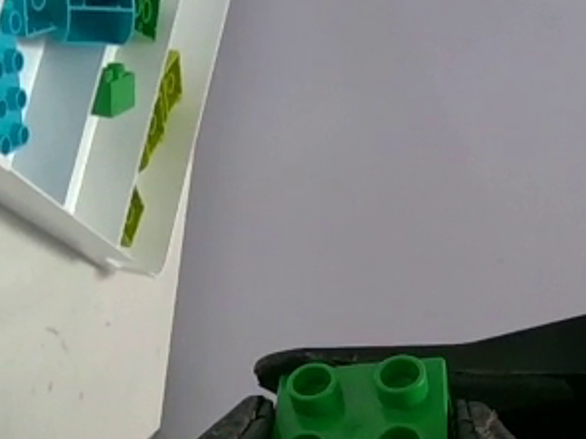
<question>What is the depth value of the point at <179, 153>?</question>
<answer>Close to 57.7 centimeters.</answer>
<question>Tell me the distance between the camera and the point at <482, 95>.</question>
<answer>Roughly 71.4 centimeters from the viewpoint.</answer>
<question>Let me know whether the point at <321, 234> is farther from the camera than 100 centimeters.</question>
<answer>No.</answer>
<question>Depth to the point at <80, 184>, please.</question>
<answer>48.8 centimeters from the camera.</answer>
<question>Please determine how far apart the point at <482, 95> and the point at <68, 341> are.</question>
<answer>Straight line: 42.2 centimeters.</answer>
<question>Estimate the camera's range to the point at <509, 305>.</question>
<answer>72.0 centimeters.</answer>
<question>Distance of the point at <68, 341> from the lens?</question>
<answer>Looks like 50.8 centimeters.</answer>
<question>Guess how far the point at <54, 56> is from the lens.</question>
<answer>Estimated at 42.2 centimeters.</answer>
